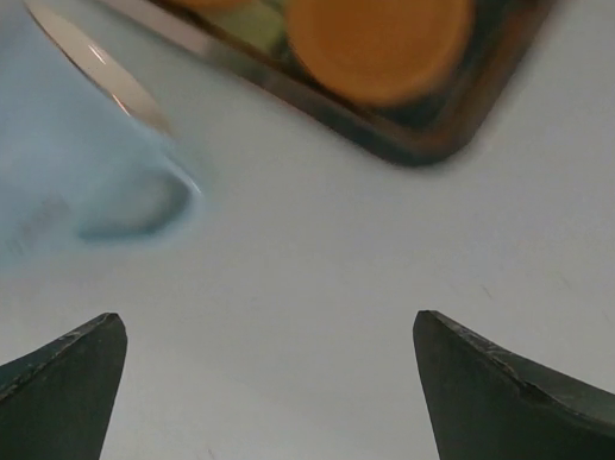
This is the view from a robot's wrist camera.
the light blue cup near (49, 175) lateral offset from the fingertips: 0.122 metres to the left
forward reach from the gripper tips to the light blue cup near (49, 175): 0.137 metres
